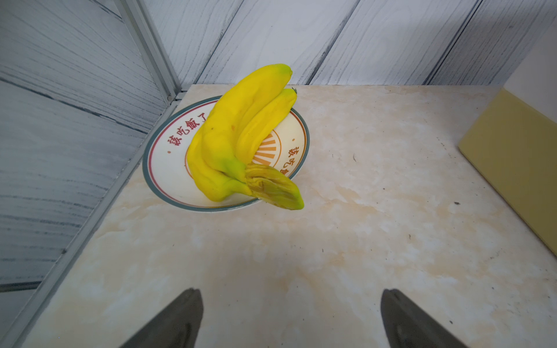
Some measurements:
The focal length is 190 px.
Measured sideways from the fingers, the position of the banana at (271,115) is 1.7cm to the left.
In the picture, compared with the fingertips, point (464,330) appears lower.
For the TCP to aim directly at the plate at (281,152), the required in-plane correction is 0.4cm to the left and 1.0cm up.
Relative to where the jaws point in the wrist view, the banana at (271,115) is 5.0cm up.
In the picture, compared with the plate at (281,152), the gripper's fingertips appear lower.
